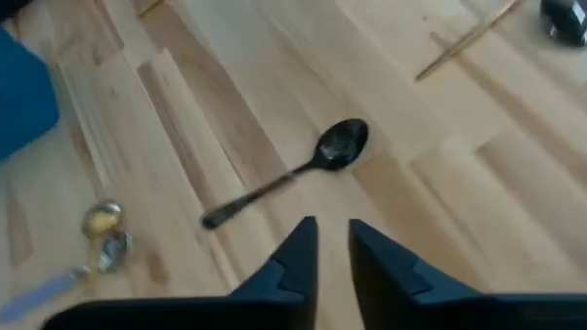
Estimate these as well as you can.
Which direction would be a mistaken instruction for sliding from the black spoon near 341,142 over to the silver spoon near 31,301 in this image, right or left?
Right
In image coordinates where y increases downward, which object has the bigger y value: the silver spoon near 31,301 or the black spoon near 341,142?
The silver spoon
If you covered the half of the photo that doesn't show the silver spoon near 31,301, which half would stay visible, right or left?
Left
